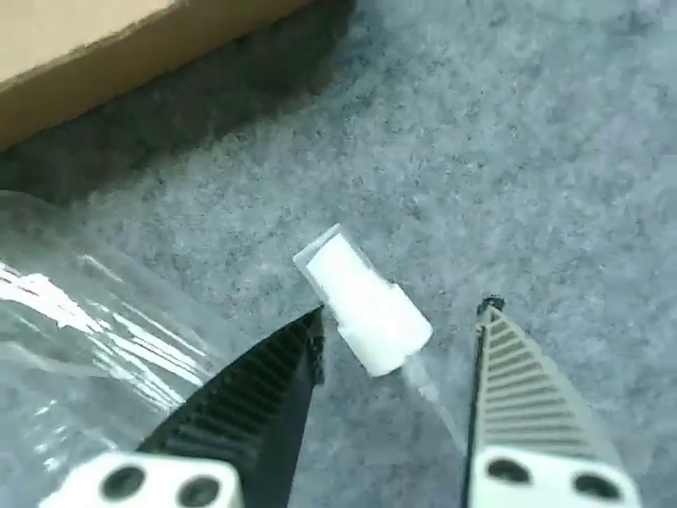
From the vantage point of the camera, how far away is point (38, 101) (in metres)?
0.117

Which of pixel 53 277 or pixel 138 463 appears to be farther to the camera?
pixel 53 277

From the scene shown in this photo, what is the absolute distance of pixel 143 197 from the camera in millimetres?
143

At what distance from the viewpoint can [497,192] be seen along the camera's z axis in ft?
0.472

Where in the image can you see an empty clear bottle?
[74, 339]

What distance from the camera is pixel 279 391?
0.105m

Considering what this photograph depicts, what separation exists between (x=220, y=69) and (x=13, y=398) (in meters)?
0.120

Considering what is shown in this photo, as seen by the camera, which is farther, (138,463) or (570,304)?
(570,304)

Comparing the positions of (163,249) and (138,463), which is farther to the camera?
(163,249)

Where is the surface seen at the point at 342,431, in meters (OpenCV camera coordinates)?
(0.001, 0.056, 0.151)

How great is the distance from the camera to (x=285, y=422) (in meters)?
0.101

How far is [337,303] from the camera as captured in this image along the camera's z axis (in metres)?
0.137

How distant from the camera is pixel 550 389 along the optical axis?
0.314ft

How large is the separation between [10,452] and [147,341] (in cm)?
5.8

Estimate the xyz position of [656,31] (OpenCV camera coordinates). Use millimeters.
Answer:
(93, -65, 139)

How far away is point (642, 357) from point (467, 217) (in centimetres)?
7.2

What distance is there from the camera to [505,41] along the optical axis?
139 millimetres
